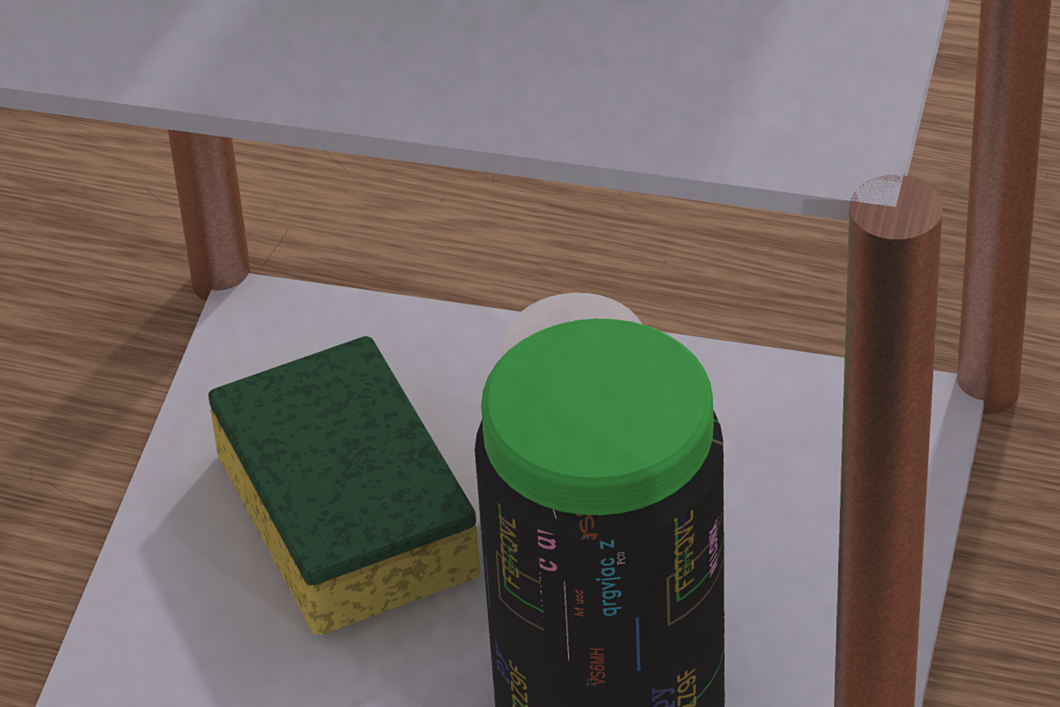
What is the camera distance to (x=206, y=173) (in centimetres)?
116.6

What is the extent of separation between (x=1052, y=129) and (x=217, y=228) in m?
0.30

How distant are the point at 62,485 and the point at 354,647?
0.408 ft

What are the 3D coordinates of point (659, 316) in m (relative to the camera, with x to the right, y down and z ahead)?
(0.044, -0.012, 1.196)

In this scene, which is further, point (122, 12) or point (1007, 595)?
point (1007, 595)

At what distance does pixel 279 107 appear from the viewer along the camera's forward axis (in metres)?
0.81

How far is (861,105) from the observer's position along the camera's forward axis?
31.73 inches

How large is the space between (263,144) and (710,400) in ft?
1.12

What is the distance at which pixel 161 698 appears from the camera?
108.4 cm

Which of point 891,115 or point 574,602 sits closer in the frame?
point 891,115

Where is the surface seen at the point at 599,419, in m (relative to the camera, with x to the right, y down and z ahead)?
(0.019, 0.018, 0.963)

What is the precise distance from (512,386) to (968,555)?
0.21 m

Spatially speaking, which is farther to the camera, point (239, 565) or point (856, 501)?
point (239, 565)

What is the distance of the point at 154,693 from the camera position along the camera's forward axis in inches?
42.74

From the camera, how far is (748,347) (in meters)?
1.18

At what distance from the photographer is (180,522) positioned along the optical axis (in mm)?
1133

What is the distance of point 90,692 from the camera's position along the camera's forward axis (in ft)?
3.57
